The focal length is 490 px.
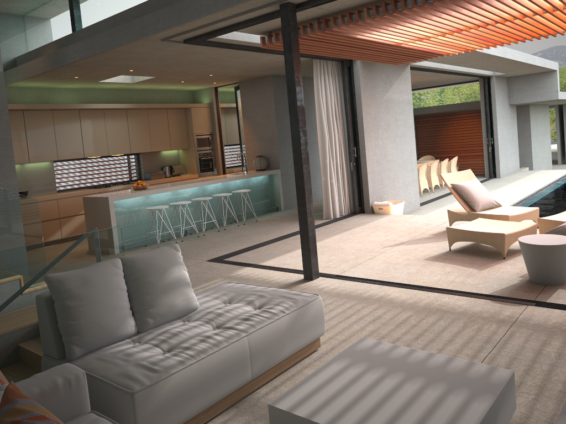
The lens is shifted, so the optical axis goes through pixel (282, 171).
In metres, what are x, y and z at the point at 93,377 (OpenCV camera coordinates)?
(-1.00, 1.08, 2.56)

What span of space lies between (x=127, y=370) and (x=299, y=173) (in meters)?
3.01

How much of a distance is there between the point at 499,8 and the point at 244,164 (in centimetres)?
769

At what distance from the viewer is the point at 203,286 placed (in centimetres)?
541

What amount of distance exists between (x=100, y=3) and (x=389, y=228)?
18.6 ft

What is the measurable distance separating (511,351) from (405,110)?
7.86 metres

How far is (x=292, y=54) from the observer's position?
509 centimetres

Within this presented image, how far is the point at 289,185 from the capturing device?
1089cm

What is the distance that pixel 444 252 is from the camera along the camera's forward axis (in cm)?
602

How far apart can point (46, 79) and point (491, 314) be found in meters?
7.86

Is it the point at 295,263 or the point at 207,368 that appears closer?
the point at 207,368

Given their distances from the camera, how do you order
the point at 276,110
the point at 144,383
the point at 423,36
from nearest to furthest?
the point at 144,383, the point at 423,36, the point at 276,110

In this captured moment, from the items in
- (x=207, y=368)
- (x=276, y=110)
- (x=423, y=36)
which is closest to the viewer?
(x=207, y=368)

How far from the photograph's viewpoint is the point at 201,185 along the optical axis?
8.94 meters

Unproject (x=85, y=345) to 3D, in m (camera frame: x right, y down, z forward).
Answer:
(-1.14, 1.00, 2.81)

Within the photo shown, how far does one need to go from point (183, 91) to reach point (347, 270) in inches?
309

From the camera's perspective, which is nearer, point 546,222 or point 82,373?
point 82,373

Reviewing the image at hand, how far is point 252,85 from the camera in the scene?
10.9 meters

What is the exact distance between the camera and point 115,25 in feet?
22.6

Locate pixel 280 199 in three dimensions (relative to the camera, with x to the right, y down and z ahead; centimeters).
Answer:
(-5, 62, 1065)

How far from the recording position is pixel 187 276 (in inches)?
135

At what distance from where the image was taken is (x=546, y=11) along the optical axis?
576 centimetres

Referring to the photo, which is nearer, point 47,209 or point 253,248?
point 253,248
